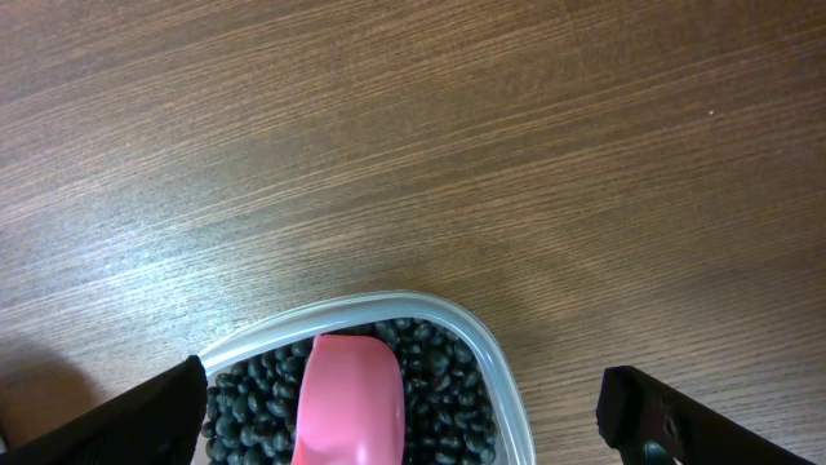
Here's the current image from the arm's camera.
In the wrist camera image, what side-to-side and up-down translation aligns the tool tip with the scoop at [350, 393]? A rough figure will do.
Go 24 mm left and 58 mm down.

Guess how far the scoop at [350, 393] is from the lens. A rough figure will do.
About 168 mm.

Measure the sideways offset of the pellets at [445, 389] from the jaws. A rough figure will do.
Roughly 18 mm right.

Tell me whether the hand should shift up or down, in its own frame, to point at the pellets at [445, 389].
Move down.

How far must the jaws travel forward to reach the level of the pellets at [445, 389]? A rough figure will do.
Around 83 mm forward.

